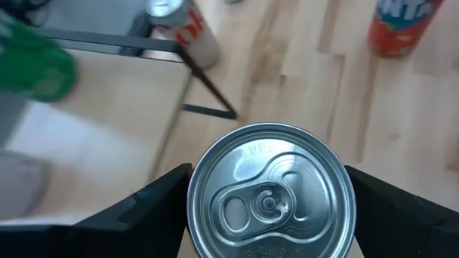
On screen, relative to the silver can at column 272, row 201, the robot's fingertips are higher.
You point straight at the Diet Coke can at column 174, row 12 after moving 0.099 metres to the left and 0.094 metres up.
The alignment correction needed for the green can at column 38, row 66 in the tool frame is 0.209 metres to the left and 0.036 metres up.
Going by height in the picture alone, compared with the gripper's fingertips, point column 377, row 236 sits lower.
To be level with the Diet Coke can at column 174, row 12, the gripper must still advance 0.244 metres.
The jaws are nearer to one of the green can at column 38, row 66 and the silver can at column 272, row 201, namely the silver can.
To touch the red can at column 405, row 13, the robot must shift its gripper 0.166 metres to the right, 0.088 metres up and 0.199 metres forward.
